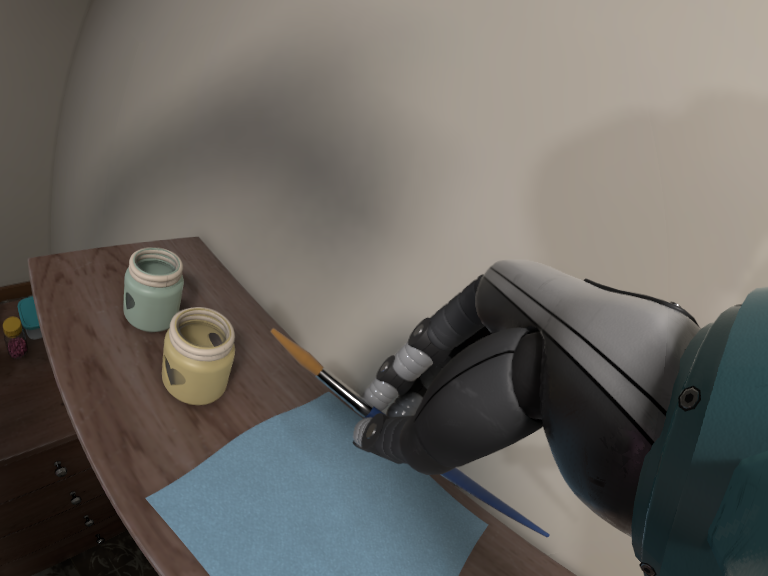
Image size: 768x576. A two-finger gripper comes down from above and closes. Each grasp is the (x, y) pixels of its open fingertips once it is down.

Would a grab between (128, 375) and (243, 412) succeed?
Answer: No

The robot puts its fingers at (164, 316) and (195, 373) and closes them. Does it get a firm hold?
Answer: No

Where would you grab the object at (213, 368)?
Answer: [[150, 348], [244, 368]]

